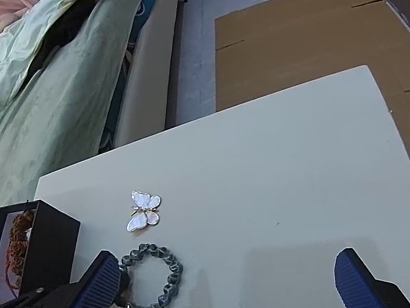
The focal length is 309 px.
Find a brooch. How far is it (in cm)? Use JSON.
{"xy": [143, 211], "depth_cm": 28.2}
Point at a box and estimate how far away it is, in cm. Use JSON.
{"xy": [49, 245], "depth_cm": 27.2}
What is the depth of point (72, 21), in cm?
67.9
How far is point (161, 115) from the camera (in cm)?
87.1
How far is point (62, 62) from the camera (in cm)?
62.3
